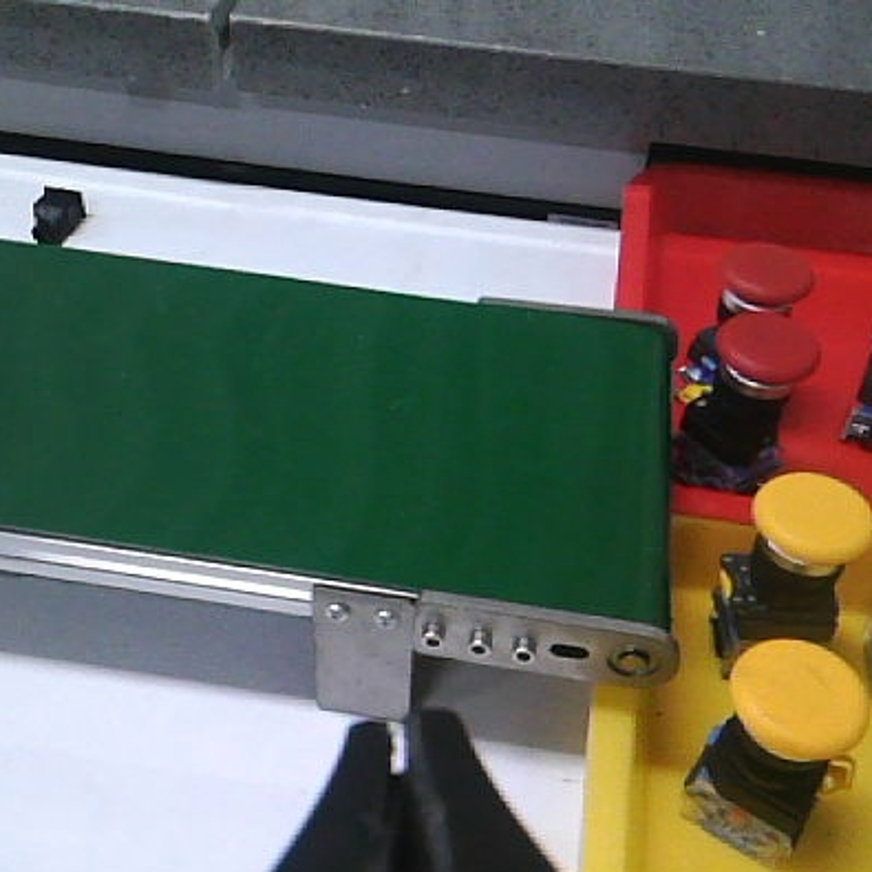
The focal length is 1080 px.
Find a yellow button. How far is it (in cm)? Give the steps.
Location: (798, 700)
Edge pixels: (734, 700), (866, 700)
Size in the image = 866 - 734 = 132 px
Actual size ~ 3.6 cm
Depth = focal length * actual size / size in the image = 1080 * 3.6 / 132 = 29.5 cm
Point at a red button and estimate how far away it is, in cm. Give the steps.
Location: (764, 347)
Edge pixels: (718, 349), (817, 349)
Size in the image = 817 - 718 = 99 px
Actual size ~ 3.6 cm
Depth = focal length * actual size / size in the image = 1080 * 3.6 / 99 = 39.3 cm
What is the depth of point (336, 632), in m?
0.350
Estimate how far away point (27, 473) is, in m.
0.365
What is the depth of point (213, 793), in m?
0.364
